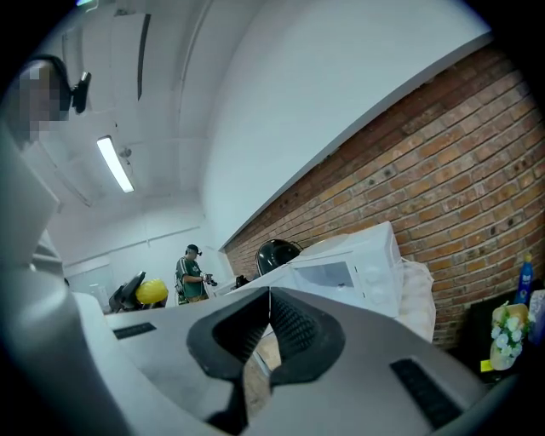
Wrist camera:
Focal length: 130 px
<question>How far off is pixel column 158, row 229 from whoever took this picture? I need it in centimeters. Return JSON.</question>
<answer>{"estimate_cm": 231.7}</answer>
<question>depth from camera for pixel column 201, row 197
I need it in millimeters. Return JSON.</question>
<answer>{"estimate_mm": 2702}</answer>
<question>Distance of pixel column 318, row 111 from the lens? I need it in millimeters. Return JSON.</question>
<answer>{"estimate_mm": 454}</answer>
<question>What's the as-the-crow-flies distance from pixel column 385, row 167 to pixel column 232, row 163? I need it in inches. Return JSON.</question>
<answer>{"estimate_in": 47.2}</answer>
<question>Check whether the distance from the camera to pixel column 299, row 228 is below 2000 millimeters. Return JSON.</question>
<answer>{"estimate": true}</answer>
